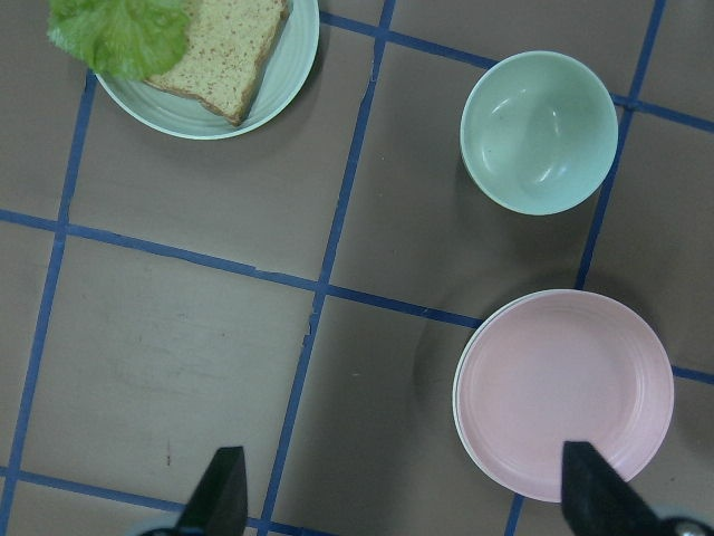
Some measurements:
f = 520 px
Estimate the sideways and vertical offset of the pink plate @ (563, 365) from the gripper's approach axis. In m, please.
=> Go 0.185 metres to the right and 0.071 metres down.
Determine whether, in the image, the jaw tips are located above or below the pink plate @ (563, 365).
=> The jaw tips appear below the pink plate @ (563, 365) in the image.
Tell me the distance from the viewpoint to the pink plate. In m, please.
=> Approximately 0.500 metres.
